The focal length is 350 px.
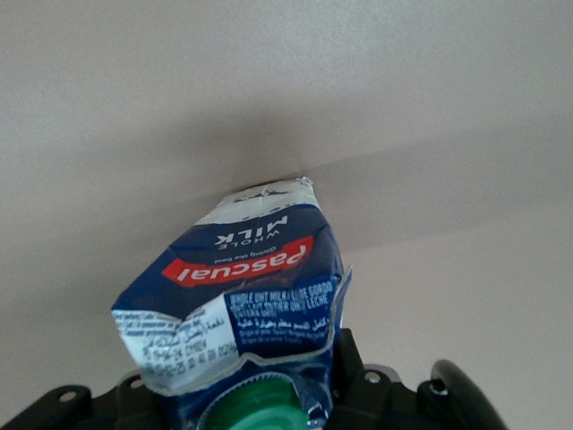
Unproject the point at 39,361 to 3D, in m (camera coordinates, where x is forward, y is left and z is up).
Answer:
(0.355, 0.257, -0.150)

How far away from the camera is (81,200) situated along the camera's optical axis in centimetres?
29.0

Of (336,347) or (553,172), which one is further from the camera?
(553,172)

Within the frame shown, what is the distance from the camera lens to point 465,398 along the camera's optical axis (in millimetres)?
99

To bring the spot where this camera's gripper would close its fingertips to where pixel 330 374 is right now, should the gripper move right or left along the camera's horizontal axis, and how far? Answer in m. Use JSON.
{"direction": "right", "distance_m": 0.025}

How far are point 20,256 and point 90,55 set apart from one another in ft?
0.631

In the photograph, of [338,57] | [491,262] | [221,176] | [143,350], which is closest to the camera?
[143,350]

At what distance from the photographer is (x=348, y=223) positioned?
300 millimetres

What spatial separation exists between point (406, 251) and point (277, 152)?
14.5cm

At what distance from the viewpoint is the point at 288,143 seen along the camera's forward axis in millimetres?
274

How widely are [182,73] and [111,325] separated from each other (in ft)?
0.818

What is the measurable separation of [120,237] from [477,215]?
1.025 ft

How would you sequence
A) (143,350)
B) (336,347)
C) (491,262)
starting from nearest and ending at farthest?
(143,350)
(336,347)
(491,262)

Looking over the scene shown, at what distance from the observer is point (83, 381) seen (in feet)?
1.199

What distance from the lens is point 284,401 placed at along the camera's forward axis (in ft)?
0.339

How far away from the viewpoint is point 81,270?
12.43 inches

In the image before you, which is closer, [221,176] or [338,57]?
[338,57]

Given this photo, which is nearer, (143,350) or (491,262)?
(143,350)

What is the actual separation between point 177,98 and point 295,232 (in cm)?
16.8

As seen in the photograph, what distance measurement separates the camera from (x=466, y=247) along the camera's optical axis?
0.310m

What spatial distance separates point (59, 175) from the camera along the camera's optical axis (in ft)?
0.925

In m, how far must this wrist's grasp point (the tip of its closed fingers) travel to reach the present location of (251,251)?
0.052

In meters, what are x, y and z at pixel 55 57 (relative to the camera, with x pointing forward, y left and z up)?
(0.249, 0.169, 0.115)

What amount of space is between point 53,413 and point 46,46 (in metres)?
0.256

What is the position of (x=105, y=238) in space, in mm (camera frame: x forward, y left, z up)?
(304, 162, -20)

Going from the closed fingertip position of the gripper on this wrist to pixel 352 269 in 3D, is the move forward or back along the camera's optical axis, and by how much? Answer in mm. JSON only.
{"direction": "forward", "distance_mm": 153}

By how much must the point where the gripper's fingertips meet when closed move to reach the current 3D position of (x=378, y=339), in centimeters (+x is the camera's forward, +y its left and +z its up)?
(18.4, -10.1, -6.5)
